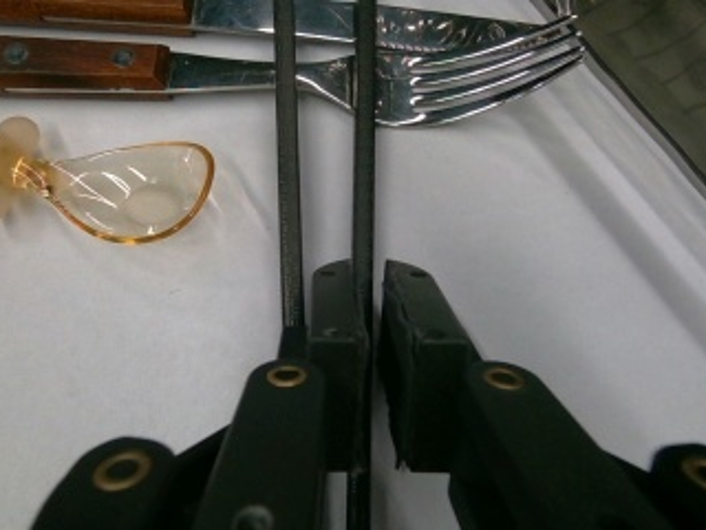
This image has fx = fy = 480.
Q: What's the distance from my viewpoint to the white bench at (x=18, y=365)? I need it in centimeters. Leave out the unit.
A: 9.8
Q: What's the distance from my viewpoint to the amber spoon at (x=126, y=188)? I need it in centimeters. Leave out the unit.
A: 11.2
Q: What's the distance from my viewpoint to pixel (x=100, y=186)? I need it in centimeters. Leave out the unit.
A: 11.0
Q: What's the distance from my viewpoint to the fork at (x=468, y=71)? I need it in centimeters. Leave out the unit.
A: 13.0
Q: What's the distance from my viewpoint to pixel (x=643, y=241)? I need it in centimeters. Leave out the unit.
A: 12.4
